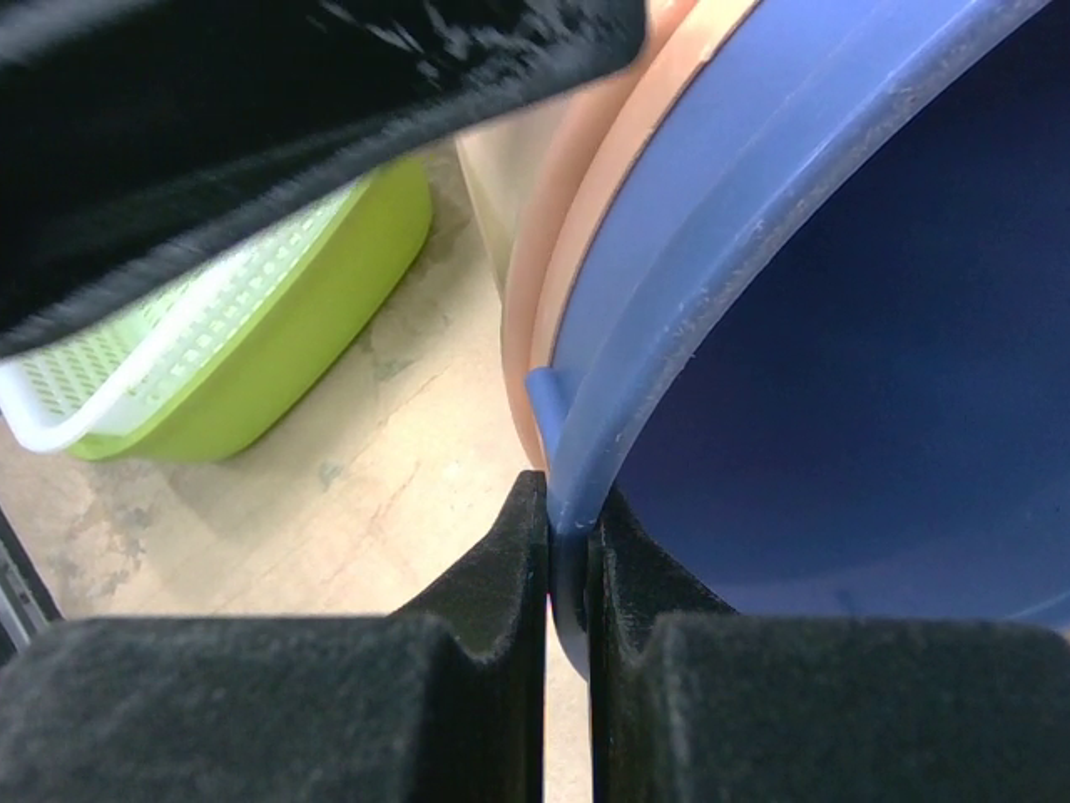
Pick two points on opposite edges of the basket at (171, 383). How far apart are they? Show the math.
Real size ≈ 22.4 cm
Edge pixels: (31, 449), (414, 257)
Apparent size = √((414 − 31)² + (449 − 257)²) = 428 px
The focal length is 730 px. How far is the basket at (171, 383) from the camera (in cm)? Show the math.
Distance = focal length × real size / apparent size = 730 × 22.4 / 428 = 38.2 cm
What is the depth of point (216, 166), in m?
0.075
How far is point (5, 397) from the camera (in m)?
0.375
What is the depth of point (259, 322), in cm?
37.9
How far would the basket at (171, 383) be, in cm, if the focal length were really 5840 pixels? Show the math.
Distance = focal length × real size / apparent size = 5840 × 22.4 / 428 = 305.6 cm
